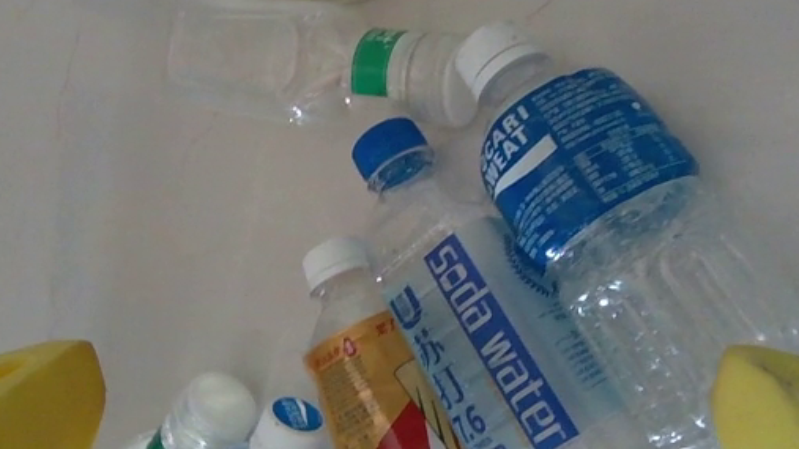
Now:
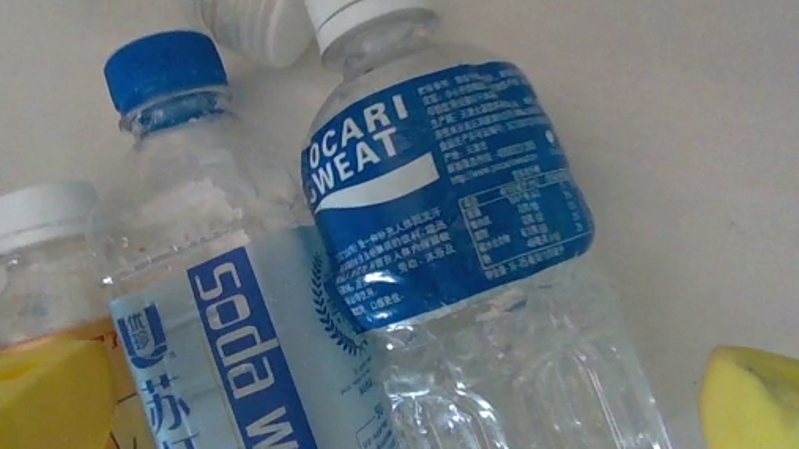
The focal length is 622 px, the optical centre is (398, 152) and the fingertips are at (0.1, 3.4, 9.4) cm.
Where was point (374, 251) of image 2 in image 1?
[530, 207]
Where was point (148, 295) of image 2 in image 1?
[404, 280]
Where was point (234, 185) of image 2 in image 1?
[440, 199]
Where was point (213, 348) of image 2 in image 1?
[449, 303]
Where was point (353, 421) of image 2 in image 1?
[552, 336]
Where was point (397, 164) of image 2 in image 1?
[529, 147]
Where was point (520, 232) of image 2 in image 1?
[622, 169]
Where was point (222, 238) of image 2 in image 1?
[440, 231]
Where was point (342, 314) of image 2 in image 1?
[528, 264]
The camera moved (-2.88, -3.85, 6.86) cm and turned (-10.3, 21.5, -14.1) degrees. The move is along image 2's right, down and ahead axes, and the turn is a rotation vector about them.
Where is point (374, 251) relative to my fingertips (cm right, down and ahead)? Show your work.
Match in image 1: (530, 207)
Lens distortion: small
Corrected for the turn = (530, 207) rotated by (10.3, -21.5, 14.1) degrees = (292, 96)
Shift in y = 96 - 251 = -155 px
Pixels from centre = 96 - 152 = -56 px
Depth = (focal length * move down - pixels from centre * move ahead) / shift = (622 * (-3.85) - (-56) * 6.86) / (-155) = (-2394.7 - (-384.16)) / (-155) = -2010.54 / (-155) = 13.0 cm
Right of the camera = (x - centre x) * depth / focal length = (374 - 398) * 13.0 / 622 = -0.5 cm
Down from the camera = (y - centre y) * depth / focal length = (251 - 152) * 13.0 / 622 = 2.1 cm
From the fingertips = (right, down, depth) - fingertips = (-0.5, 2.1, 13.0) - (0.1, 3.4, 9.4) = (-0.6, -1.3, 3.6) cm
Between the fingers? no
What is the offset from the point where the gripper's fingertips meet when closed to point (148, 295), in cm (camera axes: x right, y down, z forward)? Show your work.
Match in image 1: (404, 280)
Lens distortion: small
Corrected for the turn = (404, 280) rotated by (10.3, -21.5, 14.1) degrees = (144, 139)
Shift in y = 139 - 295 = -156 px
Pixels from centre = 139 - 152 = -13 px
Depth = (focal length * move down - pixels from centre * move ahead) / shift = (622 * (-3.85) - (-13) * 6.86) / (-156) = (-2394.7 - (-89.18)) / (-156) = -2305.52 / (-156) = 14.8 cm
Right of the camera = (x - centre x) * depth / focal length = (148 - 398) * 14.8 / 622 = -5.9 cm
Down from the camera = (y - centre y) * depth / focal length = (295 - 152) * 14.8 / 622 = 3.4 cm
From the fingertips = (right, down, depth) - fingertips = (-5.9, 3.4, 14.8) - (0.1, 3.4, 9.4) = (-6.0, 0.0, 5.4) cm
Between the fingers? no
